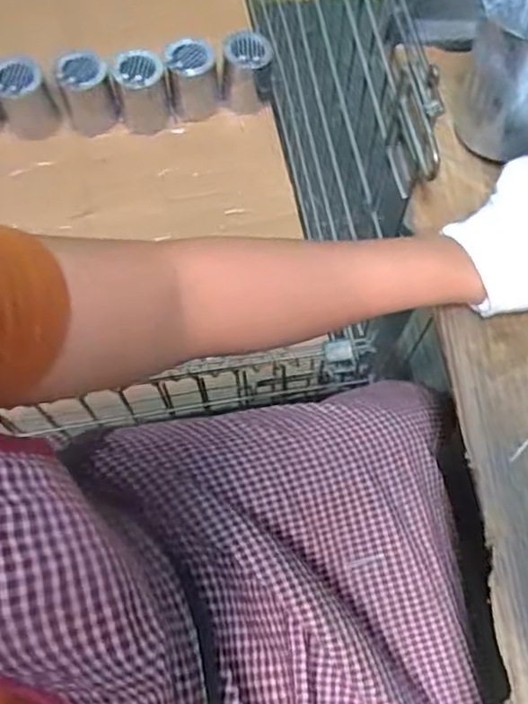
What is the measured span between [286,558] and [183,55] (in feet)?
2.962

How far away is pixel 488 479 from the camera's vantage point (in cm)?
44.6

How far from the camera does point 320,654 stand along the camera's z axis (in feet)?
1.738

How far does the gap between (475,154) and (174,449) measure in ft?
1.172

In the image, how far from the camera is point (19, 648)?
0.264 m

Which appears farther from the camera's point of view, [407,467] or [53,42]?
[53,42]

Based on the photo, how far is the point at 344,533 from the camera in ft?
1.958

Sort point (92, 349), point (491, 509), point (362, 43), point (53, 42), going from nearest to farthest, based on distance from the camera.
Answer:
point (92, 349)
point (491, 509)
point (362, 43)
point (53, 42)

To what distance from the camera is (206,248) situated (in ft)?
1.386

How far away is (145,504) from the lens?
51.5 centimetres

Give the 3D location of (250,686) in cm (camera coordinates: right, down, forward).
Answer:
(-0.9, 24.3, 48.8)

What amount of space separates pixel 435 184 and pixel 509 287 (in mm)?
117

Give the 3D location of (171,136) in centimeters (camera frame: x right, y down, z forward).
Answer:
(-16.9, -40.1, 121.7)

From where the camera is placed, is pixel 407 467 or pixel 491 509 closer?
pixel 491 509

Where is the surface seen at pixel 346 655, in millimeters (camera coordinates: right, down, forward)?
(67, 244, 535)

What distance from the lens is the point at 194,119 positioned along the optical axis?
1.214 metres

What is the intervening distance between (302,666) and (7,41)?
131.6 cm

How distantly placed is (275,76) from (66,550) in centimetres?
106.4

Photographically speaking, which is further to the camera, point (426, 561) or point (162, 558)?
point (426, 561)

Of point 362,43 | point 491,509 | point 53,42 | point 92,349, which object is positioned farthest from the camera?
point 53,42

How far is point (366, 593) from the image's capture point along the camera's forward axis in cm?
59.1

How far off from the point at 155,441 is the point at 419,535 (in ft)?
0.901

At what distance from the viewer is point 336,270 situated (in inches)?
17.44
